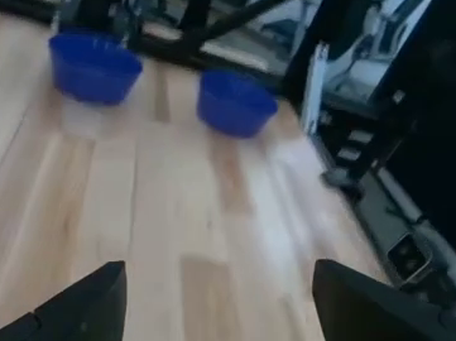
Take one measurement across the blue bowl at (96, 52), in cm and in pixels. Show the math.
Actual size ≈ 9.9 cm
Opposite edges: (52, 61), (136, 78)
Size in the image = √((136 − 52)² + (78 − 61)²) = 86 px
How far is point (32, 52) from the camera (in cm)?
56.1
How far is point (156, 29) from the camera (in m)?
0.757
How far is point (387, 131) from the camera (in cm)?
80.8
